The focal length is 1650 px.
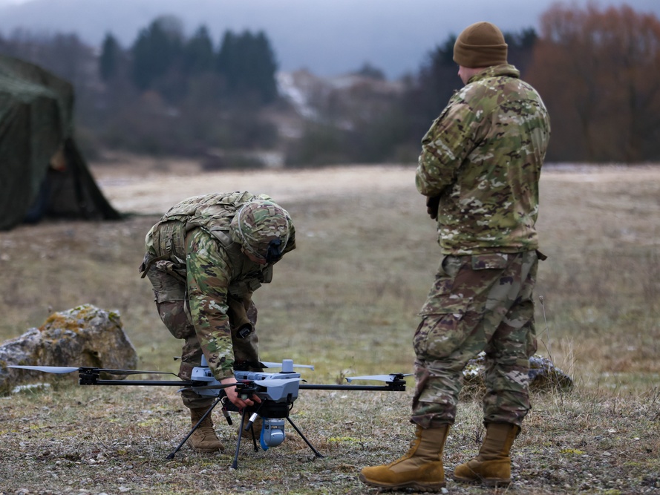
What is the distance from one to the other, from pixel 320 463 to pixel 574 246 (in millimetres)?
27580

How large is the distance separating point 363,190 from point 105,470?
37906 millimetres

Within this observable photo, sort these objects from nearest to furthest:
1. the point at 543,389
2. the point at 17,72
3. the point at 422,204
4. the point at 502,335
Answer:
the point at 502,335 → the point at 543,389 → the point at 17,72 → the point at 422,204

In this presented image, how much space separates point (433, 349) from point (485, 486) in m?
0.93

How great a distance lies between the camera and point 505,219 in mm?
8004

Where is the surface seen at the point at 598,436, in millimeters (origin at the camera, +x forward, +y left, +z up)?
(10210, -1661, -1173)

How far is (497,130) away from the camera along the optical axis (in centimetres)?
803

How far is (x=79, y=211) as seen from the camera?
122ft

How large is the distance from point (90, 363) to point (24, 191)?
65.2 feet

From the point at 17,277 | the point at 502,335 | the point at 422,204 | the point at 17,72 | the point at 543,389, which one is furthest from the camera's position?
the point at 422,204

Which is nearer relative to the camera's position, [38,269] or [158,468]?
[158,468]

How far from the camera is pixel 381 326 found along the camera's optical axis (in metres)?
23.8

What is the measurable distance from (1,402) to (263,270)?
423 centimetres

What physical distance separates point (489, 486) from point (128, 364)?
783cm

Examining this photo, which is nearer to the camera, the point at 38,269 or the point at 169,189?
the point at 38,269

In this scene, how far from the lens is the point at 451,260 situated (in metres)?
8.08

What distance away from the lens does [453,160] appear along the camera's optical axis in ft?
26.2

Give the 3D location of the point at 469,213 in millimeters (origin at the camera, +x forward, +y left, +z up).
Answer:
(8081, -685, 168)

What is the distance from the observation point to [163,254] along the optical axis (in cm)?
1009

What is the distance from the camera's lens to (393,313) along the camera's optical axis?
25.6 meters

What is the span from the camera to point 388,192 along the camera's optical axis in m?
46.3

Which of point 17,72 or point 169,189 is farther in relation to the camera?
point 169,189

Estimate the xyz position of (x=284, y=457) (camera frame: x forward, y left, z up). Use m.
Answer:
(9.87, 0.27, -1.26)
